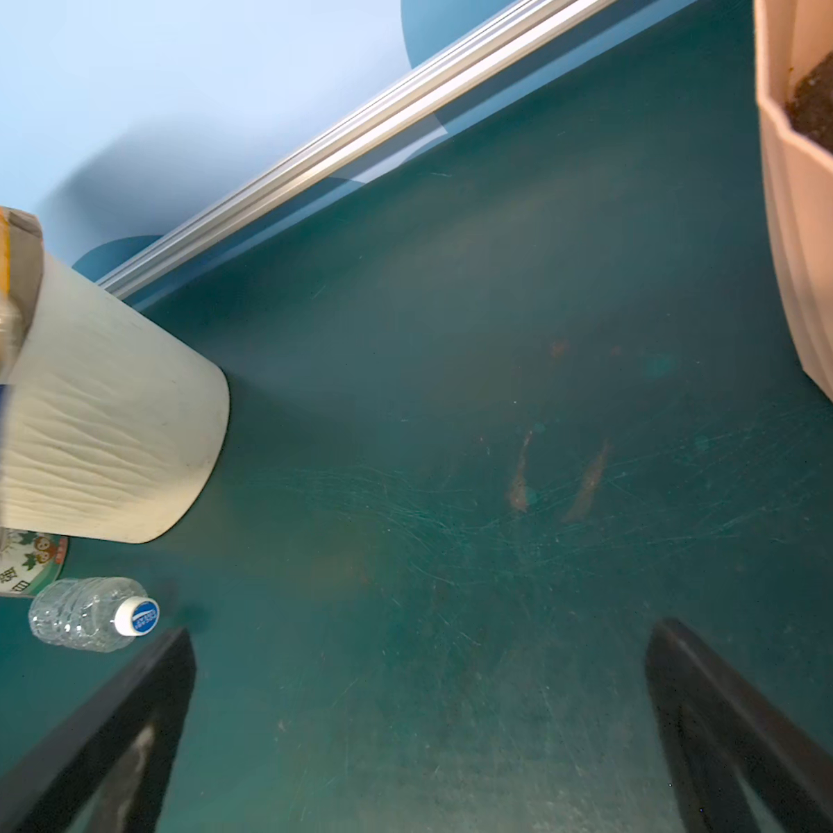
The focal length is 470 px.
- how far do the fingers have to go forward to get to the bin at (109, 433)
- 300 millimeters.
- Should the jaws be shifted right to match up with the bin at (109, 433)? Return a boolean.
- False
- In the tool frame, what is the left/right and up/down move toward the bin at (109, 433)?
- Left by 271 millimeters; down by 131 millimeters.
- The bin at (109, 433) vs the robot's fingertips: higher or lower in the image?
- Higher.
